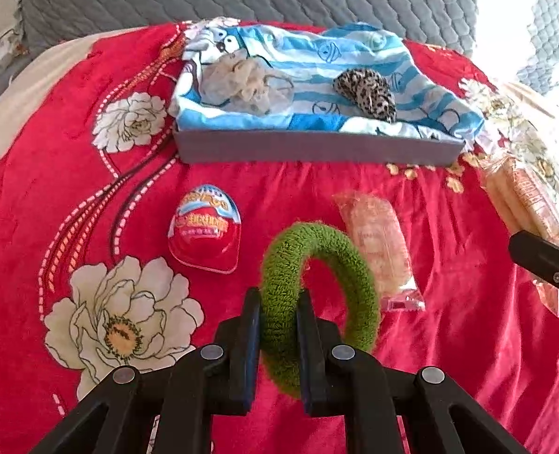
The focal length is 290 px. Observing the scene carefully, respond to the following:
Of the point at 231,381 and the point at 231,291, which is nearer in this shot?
the point at 231,381

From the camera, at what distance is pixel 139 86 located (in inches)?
12.29

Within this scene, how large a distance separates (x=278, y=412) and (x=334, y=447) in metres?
0.045

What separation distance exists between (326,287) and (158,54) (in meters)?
0.408

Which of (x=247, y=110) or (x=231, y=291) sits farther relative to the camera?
(x=247, y=110)

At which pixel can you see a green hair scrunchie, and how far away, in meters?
(351, 275), 0.134 meters

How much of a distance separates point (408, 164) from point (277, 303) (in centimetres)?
24.1

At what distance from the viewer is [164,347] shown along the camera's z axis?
0.179m

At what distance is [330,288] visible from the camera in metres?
0.211

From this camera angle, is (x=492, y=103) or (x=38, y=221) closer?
(x=38, y=221)

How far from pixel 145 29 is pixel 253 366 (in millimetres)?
598

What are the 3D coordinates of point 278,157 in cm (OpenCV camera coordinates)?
(-0.1, -6.6, 26.7)

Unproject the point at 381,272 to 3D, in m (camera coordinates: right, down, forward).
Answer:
(0.069, 0.031, 0.188)

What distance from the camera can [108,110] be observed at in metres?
0.283

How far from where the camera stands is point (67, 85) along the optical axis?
30.7 centimetres

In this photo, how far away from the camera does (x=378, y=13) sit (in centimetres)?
50.9

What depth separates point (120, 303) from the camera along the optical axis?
188 mm

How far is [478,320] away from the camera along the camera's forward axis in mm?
197
